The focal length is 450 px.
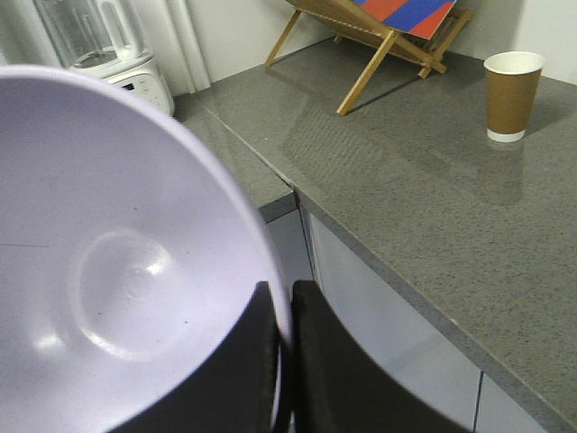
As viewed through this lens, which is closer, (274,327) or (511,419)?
(274,327)

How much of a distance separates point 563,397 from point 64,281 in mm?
456

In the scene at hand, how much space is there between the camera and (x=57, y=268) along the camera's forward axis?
15.7cm

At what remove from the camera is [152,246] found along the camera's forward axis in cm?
15.7

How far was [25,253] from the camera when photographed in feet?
0.50

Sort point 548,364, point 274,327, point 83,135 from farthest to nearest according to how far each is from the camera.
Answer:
point 548,364 > point 83,135 > point 274,327

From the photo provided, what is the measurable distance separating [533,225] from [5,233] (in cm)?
62.3

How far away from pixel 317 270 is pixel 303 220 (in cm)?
13.0

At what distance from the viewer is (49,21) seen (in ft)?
3.19

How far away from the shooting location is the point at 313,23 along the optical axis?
1335mm

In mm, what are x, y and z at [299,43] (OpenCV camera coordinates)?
(28, -505, 1349)

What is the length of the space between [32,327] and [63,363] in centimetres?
1.7

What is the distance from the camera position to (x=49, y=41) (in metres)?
1.00

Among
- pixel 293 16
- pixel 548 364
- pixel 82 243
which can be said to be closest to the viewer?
pixel 82 243

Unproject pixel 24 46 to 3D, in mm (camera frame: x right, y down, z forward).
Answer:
(-627, -386, 1044)

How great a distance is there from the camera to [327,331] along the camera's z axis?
0.291ft

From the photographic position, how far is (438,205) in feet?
2.20

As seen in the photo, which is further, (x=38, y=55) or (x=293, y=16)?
(x=293, y=16)

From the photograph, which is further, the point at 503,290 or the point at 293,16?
the point at 293,16

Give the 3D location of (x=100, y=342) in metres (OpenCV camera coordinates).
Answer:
(-0.068, 0.048, 0.160)

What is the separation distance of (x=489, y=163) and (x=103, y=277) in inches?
27.54

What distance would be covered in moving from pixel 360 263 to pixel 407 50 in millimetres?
525

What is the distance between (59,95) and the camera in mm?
116
